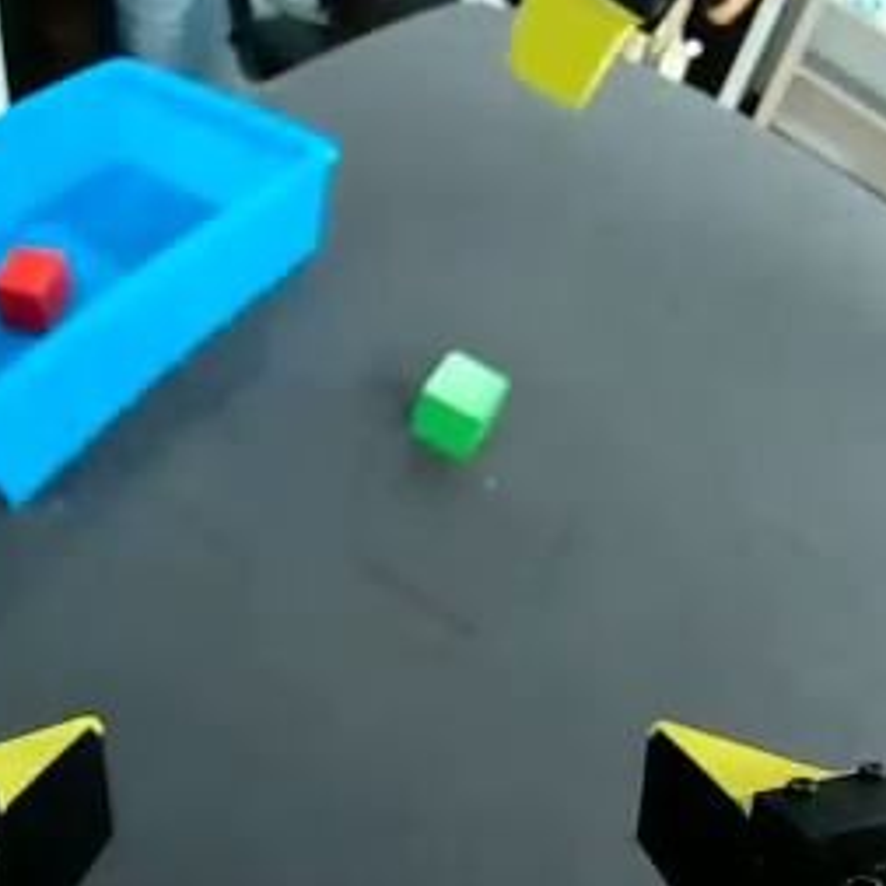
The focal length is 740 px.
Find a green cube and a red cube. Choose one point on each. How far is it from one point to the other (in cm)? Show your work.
Green cube: pixel (457, 411), depth: about 31.7 cm
Red cube: pixel (36, 278), depth: about 32.0 cm
Offset across the image: about 20.7 cm
Depth offset = 32.0 - 31.7 = 0.3 cm
Straight-line distance = sqrt(offset across the image^2 + depth offset^2) = sqrt(20.7^2 + 0.3^2) = 20.7 cm
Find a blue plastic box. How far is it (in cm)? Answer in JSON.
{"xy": [183, 197], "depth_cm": 41.2}
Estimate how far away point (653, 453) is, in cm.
35.8
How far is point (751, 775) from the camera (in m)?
0.082
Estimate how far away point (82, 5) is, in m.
1.408
